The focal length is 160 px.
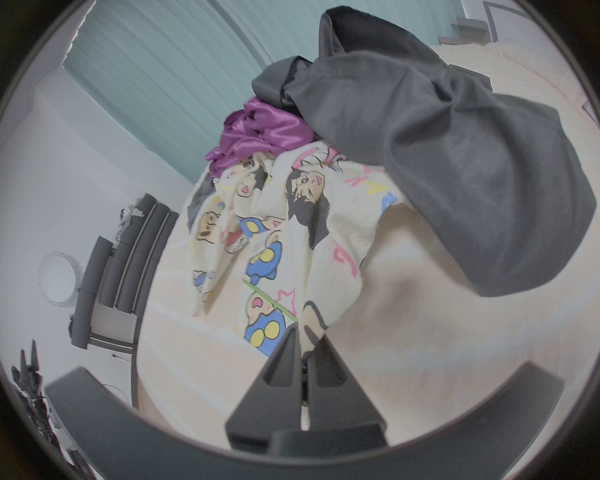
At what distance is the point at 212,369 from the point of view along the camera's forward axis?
126 millimetres

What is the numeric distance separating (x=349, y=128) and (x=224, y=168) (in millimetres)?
175

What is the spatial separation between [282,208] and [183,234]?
33.3 centimetres

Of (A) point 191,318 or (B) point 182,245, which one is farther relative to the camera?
(B) point 182,245

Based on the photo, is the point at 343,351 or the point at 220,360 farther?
the point at 220,360

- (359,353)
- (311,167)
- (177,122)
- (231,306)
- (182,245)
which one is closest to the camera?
(359,353)

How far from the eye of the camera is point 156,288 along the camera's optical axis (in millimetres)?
308

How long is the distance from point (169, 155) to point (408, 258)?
2270 mm

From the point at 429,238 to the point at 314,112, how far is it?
12.4 centimetres

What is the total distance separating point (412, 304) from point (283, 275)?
0.288ft

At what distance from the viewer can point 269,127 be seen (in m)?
0.14

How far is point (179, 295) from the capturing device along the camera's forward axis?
0.733 feet

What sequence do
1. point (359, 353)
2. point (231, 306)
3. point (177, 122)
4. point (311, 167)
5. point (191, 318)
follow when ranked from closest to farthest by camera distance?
point (359, 353) < point (311, 167) < point (231, 306) < point (191, 318) < point (177, 122)

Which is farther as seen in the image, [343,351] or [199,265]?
[199,265]

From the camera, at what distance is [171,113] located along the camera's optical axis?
40.38 inches

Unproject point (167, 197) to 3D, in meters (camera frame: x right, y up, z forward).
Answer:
(-1.501, 0.486, 1.483)

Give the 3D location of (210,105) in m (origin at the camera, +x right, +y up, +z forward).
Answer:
(-0.790, 1.196, 1.059)

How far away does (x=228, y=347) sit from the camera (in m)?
0.13

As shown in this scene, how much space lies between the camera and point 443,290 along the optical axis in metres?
0.08

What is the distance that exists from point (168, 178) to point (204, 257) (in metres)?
2.08

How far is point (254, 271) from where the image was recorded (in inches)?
5.08

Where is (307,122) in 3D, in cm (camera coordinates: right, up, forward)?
(0.7, 9.6, 11.5)

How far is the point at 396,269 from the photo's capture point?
9.6 cm
